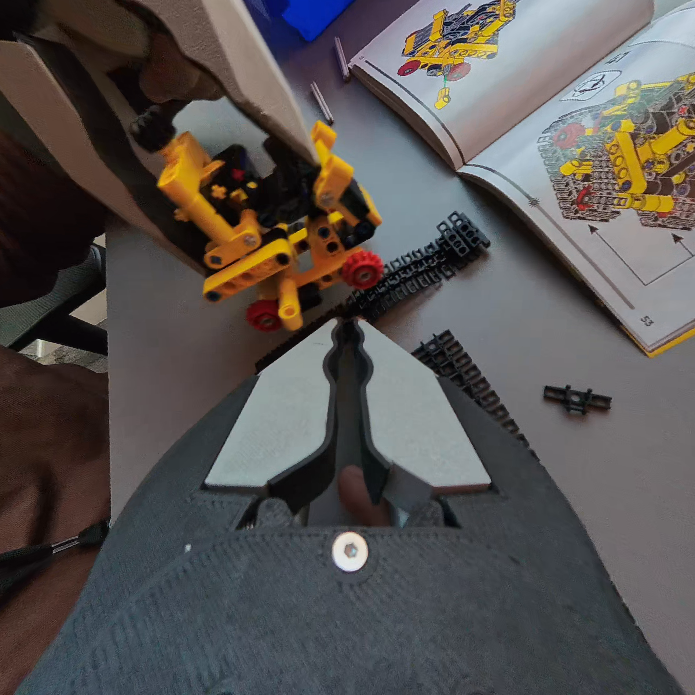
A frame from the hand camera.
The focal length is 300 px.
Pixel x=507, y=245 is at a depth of 13.7 centimeters.
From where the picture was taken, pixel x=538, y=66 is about 13.9 centimeters away.
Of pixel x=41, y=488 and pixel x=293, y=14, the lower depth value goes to pixel x=293, y=14.
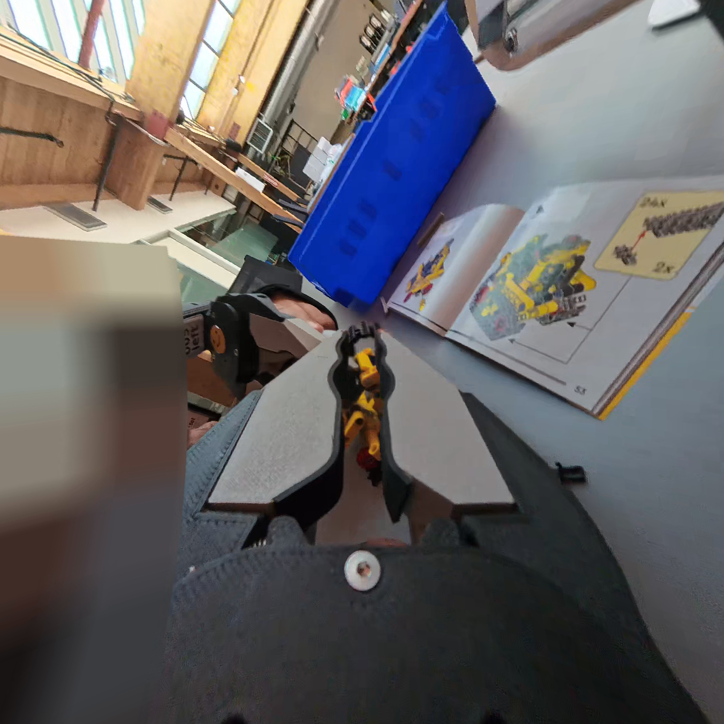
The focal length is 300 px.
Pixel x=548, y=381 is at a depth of 13.7 centimeters.
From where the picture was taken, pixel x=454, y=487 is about 6.8 centimeters away.
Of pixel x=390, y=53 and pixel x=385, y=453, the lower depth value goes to pixel x=385, y=453.
